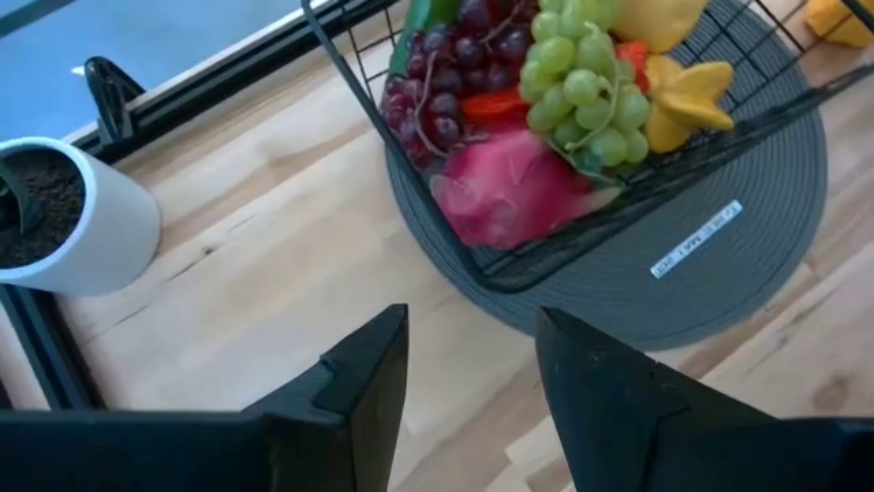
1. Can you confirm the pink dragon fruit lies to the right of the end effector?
yep
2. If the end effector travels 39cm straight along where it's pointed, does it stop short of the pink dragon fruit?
nope
